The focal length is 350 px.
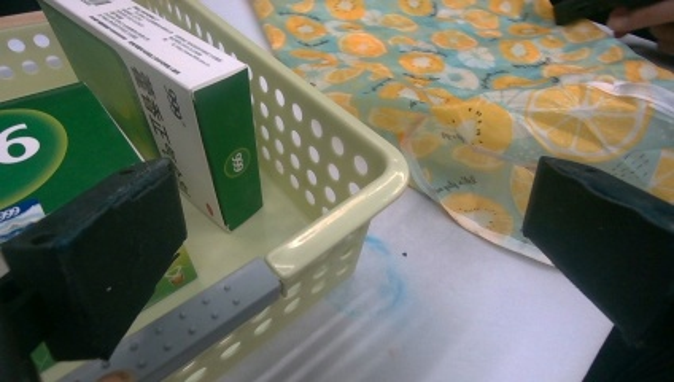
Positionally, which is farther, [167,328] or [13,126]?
[13,126]

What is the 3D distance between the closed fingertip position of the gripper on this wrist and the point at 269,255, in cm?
3.4

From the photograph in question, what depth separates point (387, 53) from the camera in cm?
33.8

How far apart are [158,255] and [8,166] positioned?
8.7 centimetres

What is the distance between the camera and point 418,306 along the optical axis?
0.592 feet

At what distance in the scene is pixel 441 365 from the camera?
163 mm

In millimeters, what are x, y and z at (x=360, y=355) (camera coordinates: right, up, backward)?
(11, -77, -162)

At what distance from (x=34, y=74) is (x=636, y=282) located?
0.360 meters

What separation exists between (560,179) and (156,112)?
0.165 meters

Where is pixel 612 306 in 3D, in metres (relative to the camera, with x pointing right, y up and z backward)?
(0.053, -0.022, -0.065)

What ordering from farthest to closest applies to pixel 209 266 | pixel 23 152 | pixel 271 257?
pixel 209 266, pixel 23 152, pixel 271 257

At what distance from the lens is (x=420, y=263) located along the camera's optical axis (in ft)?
0.647

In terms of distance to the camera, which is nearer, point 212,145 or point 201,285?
point 212,145

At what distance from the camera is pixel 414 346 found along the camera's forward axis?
16.7 cm

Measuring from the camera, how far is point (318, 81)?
292 mm

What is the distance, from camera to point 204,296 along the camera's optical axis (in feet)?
0.288

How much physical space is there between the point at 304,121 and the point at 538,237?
0.374 ft

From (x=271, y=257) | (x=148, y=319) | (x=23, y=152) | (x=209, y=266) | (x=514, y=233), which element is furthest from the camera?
(x=514, y=233)

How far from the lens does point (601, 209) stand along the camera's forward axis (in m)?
0.065

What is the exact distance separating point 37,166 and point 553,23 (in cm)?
50.3

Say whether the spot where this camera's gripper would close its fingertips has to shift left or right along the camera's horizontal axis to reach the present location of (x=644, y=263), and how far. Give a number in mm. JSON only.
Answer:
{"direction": "right", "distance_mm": 48}

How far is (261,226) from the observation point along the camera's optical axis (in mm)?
202

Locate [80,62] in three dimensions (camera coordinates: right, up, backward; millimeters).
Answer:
(-147, 74, -196)

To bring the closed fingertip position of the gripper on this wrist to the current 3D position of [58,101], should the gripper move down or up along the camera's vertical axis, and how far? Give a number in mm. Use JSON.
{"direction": "up", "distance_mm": 32}

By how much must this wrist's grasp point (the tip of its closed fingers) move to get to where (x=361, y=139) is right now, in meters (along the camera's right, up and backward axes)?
(0.005, 0.016, -0.032)

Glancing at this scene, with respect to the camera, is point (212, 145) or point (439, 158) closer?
point (212, 145)

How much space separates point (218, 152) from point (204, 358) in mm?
85
